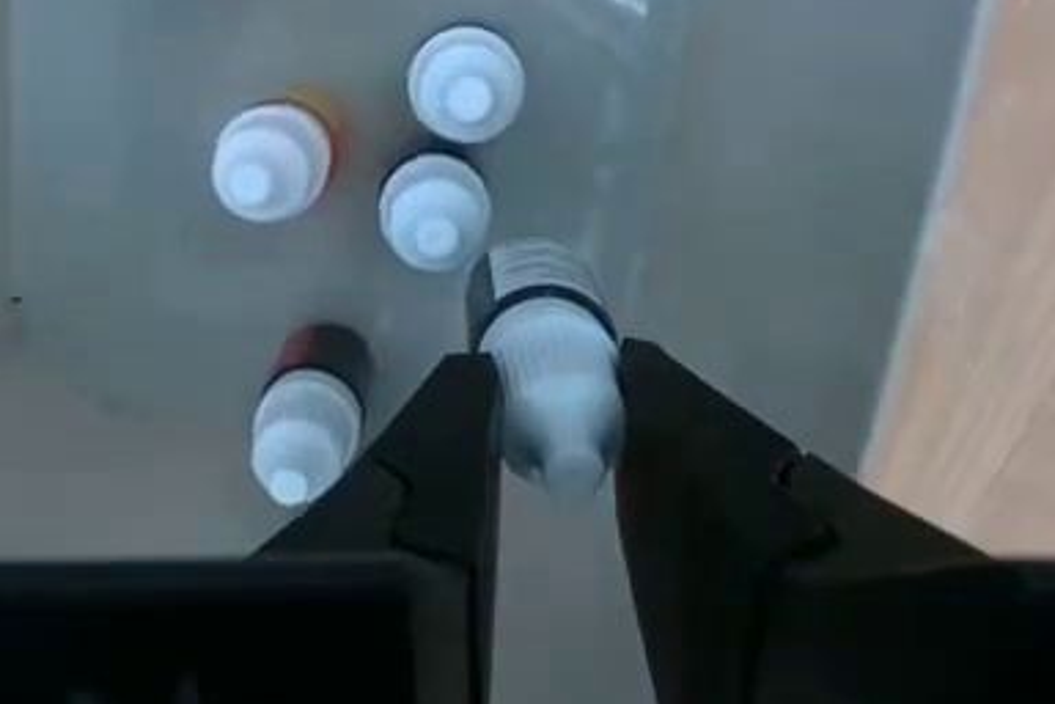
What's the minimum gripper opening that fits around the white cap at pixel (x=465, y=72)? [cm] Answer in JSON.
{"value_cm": 1.9}
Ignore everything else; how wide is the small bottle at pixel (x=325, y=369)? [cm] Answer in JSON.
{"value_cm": 1.8}
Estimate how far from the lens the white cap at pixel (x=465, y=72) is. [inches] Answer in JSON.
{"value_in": 5.6}
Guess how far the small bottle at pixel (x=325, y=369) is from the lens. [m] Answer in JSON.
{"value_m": 0.159}
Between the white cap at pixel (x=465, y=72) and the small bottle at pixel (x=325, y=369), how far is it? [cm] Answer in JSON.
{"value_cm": 5.9}
